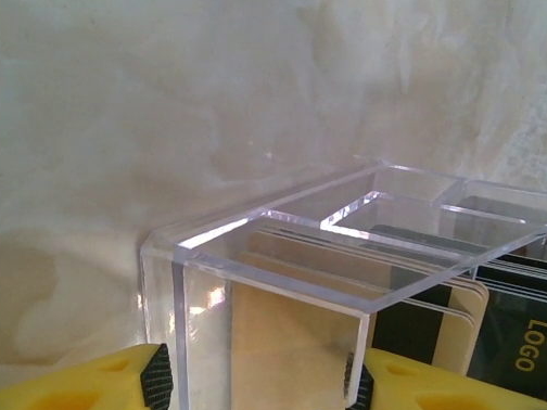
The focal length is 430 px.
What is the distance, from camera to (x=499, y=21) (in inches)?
7.68

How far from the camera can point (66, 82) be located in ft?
0.23

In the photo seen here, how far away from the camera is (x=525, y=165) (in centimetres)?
30.4

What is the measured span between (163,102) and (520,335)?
100mm

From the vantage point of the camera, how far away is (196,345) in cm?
11.3

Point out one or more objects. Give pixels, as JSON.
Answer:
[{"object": "clear tray", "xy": [272, 271]}]

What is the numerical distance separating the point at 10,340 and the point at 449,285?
0.286ft

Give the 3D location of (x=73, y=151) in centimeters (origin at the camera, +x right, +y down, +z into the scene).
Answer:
(-3.6, -1.0, 7.5)

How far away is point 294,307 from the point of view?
3.86 inches

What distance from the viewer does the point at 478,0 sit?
0.17 metres

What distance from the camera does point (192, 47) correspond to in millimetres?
86

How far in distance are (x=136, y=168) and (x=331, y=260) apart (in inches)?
1.89

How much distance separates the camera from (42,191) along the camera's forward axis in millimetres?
73

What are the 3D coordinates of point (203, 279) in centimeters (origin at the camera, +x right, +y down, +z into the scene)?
(-1.8, 1.9, 10.7)

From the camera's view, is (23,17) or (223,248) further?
(223,248)

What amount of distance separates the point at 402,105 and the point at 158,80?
99 millimetres

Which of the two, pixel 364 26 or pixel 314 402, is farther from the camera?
pixel 364 26

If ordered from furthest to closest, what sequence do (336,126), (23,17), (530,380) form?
(336,126)
(530,380)
(23,17)
